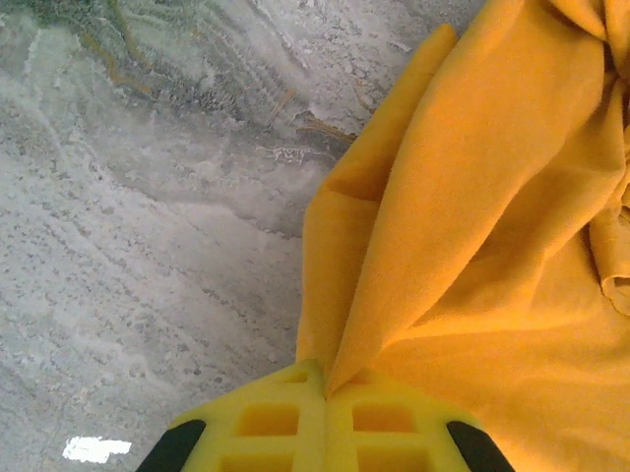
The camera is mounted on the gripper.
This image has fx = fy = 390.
If I drew a straight line from the spot at pixel (50, 128) to the spot at pixel (535, 75), how long would it be (centimeters)? about 17.9 cm
How far away does the spot at pixel (512, 96) sit from the point where this was shot (centimeters)? about 13.8 cm
How far is the spot at pixel (374, 315) from where the picture was taken (centimeters)? about 8.9 cm
